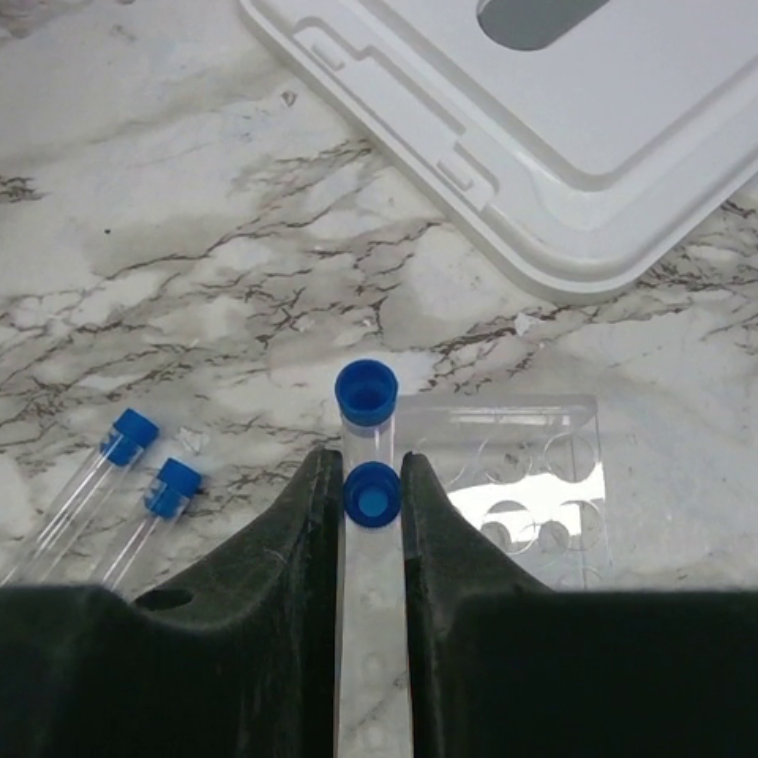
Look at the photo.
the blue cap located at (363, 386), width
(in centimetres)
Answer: 1.2 centimetres.
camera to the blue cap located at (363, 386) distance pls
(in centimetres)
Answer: 13.7 centimetres.
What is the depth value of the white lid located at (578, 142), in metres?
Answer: 0.256 metres.
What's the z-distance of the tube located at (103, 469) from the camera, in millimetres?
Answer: 225 millimetres.
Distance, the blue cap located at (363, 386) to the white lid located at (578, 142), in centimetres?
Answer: 16.6 centimetres.
